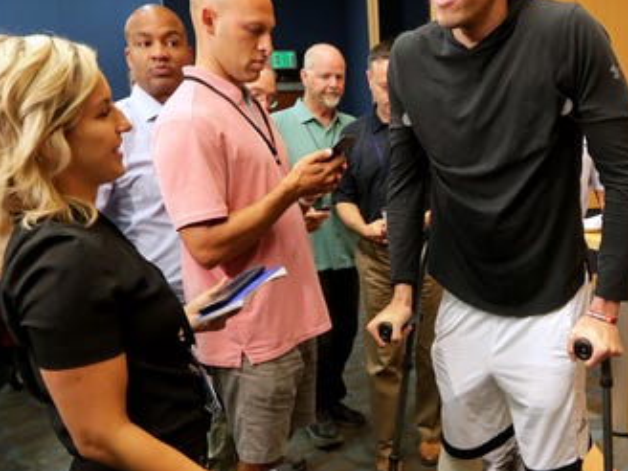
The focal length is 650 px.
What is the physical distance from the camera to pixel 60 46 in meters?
1.08

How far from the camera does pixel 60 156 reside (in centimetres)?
104

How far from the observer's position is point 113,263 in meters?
0.99

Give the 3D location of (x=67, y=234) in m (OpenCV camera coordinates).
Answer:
(-0.36, 0.00, 0.97)

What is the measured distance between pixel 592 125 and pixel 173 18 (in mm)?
1649

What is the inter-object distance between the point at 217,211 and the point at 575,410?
1.03 m

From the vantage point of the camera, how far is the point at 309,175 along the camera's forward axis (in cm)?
159

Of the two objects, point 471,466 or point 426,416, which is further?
point 426,416

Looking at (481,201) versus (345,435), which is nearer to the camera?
(481,201)

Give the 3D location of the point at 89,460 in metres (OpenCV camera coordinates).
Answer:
(-0.37, 0.37, 1.04)

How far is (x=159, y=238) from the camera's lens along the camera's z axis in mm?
2213

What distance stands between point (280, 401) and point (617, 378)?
5.66 ft

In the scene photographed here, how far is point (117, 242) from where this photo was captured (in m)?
1.05

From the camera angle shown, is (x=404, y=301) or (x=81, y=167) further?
(x=404, y=301)

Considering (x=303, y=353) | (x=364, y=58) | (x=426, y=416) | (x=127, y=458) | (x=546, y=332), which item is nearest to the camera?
(x=127, y=458)

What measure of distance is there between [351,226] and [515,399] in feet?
4.56

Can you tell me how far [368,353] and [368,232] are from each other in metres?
0.54

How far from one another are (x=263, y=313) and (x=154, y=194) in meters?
0.73

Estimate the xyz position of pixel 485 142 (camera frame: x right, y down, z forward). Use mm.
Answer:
(418, -220, 1585)

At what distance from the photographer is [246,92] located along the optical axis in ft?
6.02

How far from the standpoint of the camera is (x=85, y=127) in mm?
1077

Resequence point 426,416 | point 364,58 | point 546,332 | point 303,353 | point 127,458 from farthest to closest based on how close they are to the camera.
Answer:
point 364,58
point 426,416
point 303,353
point 546,332
point 127,458

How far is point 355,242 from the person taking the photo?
10.3ft
